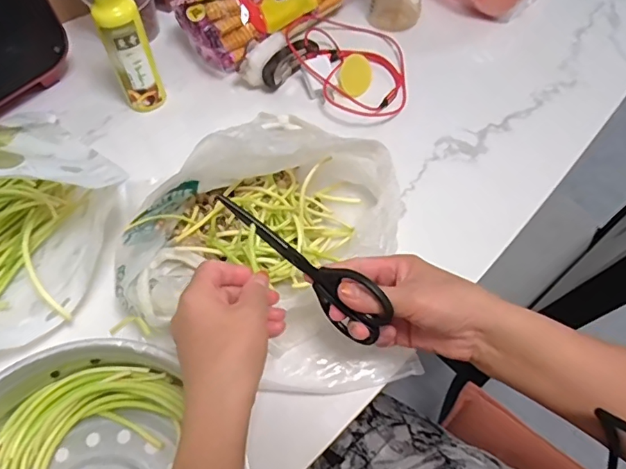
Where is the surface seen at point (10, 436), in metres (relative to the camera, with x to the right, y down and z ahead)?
(-0.257, 0.171, 0.414)

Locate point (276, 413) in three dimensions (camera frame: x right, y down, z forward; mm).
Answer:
(-44, 216, 597)

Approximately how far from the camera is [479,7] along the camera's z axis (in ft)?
2.393

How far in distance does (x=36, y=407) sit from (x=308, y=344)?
244mm

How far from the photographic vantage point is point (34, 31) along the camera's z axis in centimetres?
61.2

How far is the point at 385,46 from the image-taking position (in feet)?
2.373

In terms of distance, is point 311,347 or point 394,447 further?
point 394,447

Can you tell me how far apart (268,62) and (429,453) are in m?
0.507

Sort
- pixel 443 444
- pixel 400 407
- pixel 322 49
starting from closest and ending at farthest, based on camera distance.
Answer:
pixel 443 444, pixel 400 407, pixel 322 49

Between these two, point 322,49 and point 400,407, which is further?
point 322,49

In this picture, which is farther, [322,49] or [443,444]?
[322,49]

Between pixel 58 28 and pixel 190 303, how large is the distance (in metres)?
0.511

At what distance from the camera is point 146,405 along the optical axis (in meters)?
0.427

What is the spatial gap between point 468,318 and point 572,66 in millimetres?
491

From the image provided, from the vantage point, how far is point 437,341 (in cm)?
37.3

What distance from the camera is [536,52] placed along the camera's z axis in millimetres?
733

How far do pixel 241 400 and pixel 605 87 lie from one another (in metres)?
0.632

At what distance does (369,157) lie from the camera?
19.79 inches

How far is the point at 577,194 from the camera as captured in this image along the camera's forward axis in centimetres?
142.3

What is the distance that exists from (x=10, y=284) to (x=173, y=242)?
0.180 metres

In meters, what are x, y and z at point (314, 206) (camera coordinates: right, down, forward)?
(0.002, -0.031, 0.536)

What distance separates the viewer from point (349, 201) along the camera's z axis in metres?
0.547

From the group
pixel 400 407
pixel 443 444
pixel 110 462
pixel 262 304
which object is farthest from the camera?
pixel 400 407
